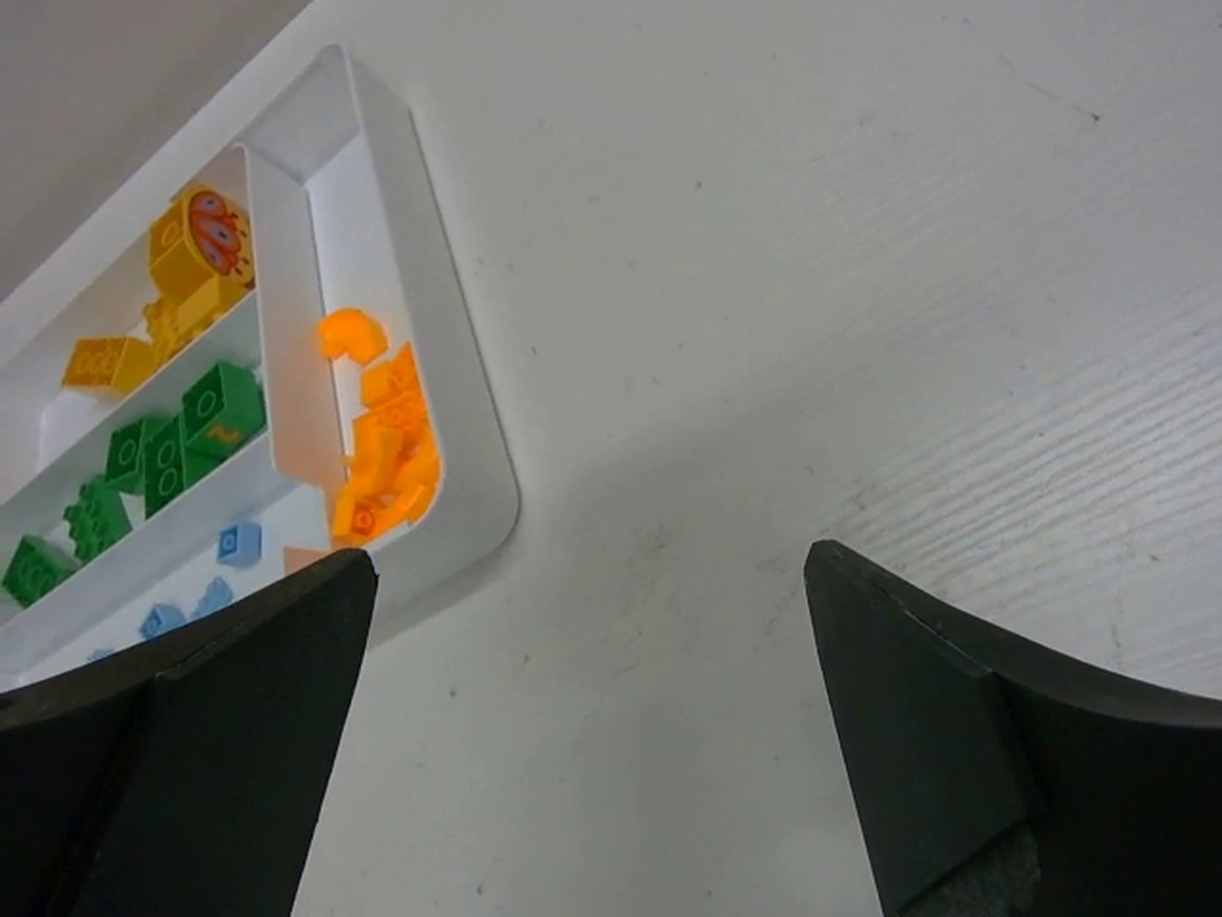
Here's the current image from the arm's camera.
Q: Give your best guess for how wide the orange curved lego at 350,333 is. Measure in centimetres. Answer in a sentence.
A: To grasp the orange curved lego at 350,333, the gripper must open about 2.3 centimetres.
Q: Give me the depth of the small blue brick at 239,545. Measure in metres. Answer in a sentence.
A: The camera is separated from the small blue brick at 239,545 by 0.325 metres.
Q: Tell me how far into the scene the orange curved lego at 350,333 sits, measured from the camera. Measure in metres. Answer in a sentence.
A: The distance from the camera to the orange curved lego at 350,333 is 0.337 metres.
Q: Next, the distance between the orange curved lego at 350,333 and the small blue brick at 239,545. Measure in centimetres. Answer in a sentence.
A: Measured in 3D, the distance from the orange curved lego at 350,333 to the small blue brick at 239,545 is 10.4 centimetres.
